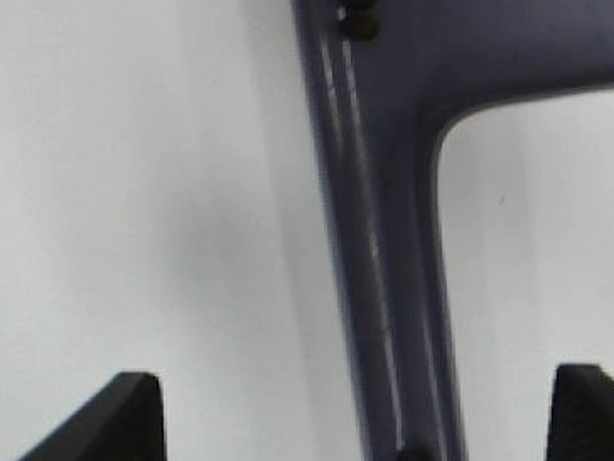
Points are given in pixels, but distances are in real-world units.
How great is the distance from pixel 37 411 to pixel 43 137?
0.214 feet

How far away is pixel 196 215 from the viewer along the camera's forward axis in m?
0.197

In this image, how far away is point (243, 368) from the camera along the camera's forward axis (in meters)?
0.202

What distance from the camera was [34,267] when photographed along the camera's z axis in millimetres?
198

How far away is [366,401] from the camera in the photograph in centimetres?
20.6

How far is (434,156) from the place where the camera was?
19.5 cm

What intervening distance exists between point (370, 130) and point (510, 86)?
0.114 ft

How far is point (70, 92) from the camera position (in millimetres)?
191

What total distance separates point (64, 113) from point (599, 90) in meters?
0.124

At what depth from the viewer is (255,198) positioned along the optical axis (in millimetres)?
197

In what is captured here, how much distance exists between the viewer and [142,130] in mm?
193

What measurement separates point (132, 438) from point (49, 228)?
103 millimetres

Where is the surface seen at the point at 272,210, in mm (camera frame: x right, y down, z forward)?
(-8, -5, 198)

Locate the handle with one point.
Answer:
[388,313]

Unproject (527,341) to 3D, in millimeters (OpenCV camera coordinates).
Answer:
(54, 27, 203)
